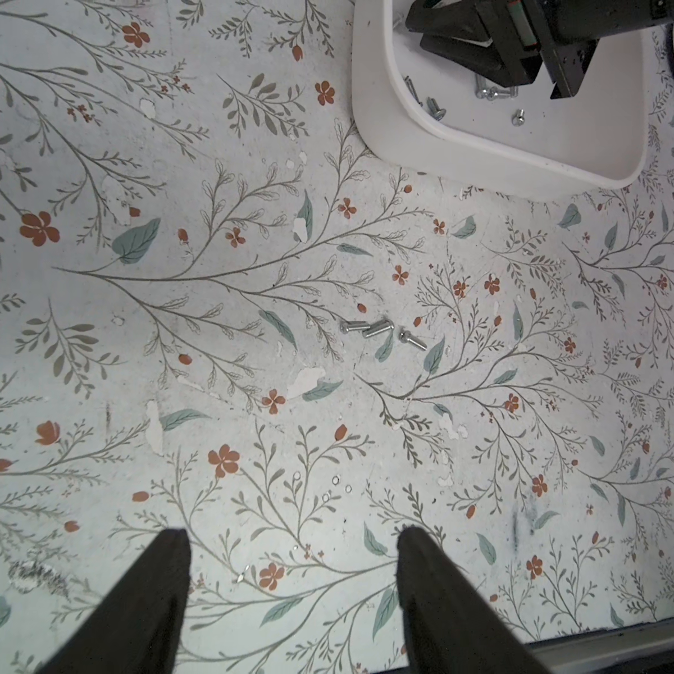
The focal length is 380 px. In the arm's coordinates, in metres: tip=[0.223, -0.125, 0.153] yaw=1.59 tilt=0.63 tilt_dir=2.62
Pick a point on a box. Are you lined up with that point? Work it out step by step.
Box: pixel (486, 151)
Where the gripper would land if lowered straight down: (215, 438)
Gap right in the picture ≈ 0.160 m
Gap up in the picture ≈ 0.168 m
Picture right, in the arm's axes = (cos(yaw), sin(yaw)) = (cos(1.59), sin(1.59)) = (-0.019, 1.000)
Picture up, in the arm's axes = (-sin(yaw), cos(yaw)) = (-1.000, -0.019)
Move = gap right × picture right + gap up × picture up = 0.160 × (-0.019, 1.000) + 0.168 × (-1.000, -0.019) = (-0.171, 0.157) m
Target = tip + move = (0.223, -0.125) + (-0.171, 0.157) = (0.052, 0.032) m
Distance to move = √((-0.171)² + 0.157²) = 0.232 m
Lined up (within 0.02 m)? 0.232 ≥ 0.02, so no
